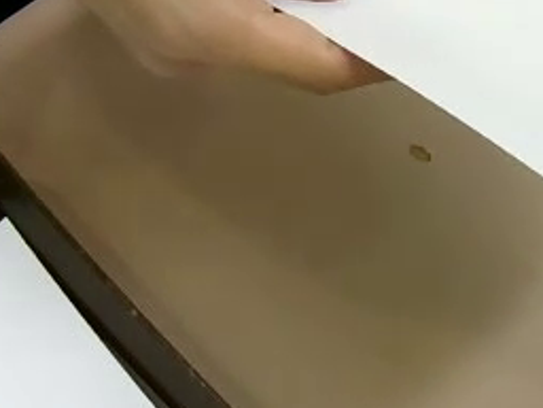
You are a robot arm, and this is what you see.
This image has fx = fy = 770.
How far from the camera would you say point (247,130) is? I need it in centimeters. The camera sees point (247,130) at a depth of 46.6 centimetres.
how much further is point (438,341) than point (247,37) from the cam
I need it in centimeters. Depth-wise, point (438,341) exceeds point (247,37) by 20.6 centimetres.
What distance separates point (253,183) from the camera? I need it in centimeters. From where the picture was taken, point (253,183) is about 45.4 centimetres away.
Is the distance from the camera to point (471,171) smaller than the distance from the camera to point (387,398)? (Y/N) N
Please estimate how far point (253,183) lies from point (471,171). I need it in centimeters. Measured in 3D, the distance from point (253,183) to point (471,171) is 14.9 centimetres.
